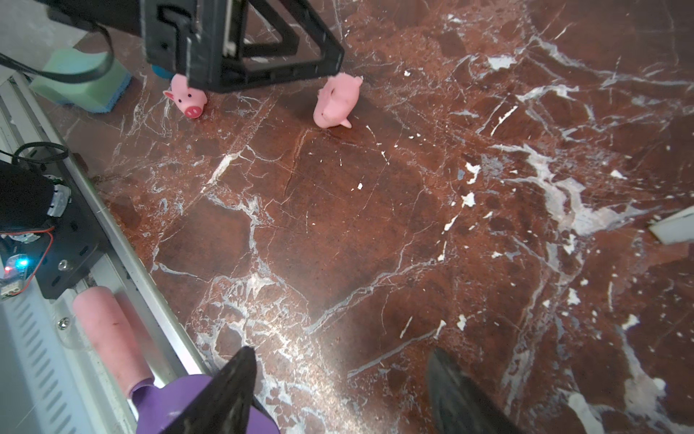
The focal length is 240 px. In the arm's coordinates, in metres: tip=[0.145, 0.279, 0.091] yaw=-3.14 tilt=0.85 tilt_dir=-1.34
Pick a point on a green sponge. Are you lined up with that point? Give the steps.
Green sponge: at (84, 88)
Spot straight below the gripper: (364, 339)
Error right in the image: about -0.317 m
Error up in the image: about 0.252 m
Image right, in the arm's axes = (cos(yaw), sin(yaw)) = (cos(-3.14), sin(-3.14)) = (-1.000, -0.002)
Image up, in the arm's axes = (-sin(yaw), cos(yaw)) = (0.002, -1.000)
Move = error right * image right + error up * image up = -0.317 * (-1.000, -0.002) + 0.252 * (0.002, -1.000) = (0.318, -0.251) m
Goal = tip + move = (0.145, 0.279) + (0.318, -0.251) = (0.463, 0.028) m
Distance to move = sqrt(0.318^2 + (-0.251)^2) = 0.405 m
Lined up (within 0.02 m)? 0.405 >= 0.02, so no
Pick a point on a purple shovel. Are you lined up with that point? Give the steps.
Purple shovel: at (169, 406)
Spot straight below the gripper: (364, 339)
Error right in the image: about -0.125 m
Error up in the image: about -0.037 m
Image right, in the arm's axes = (cos(yaw), sin(yaw)) = (cos(-3.14), sin(-3.14)) = (-1.000, -0.002)
Image up, in the arm's axes = (-sin(yaw), cos(yaw)) = (0.002, -1.000)
Move = error right * image right + error up * image up = -0.125 * (-1.000, -0.002) + (-0.037) * (0.002, -1.000) = (0.125, 0.037) m
Goal = tip + move = (0.145, 0.279) + (0.125, 0.037) = (0.270, 0.316) m
Distance to move = sqrt(0.125^2 + 0.037^2) = 0.130 m
Lined up (within 0.02 m)? 0.130 >= 0.02, so no
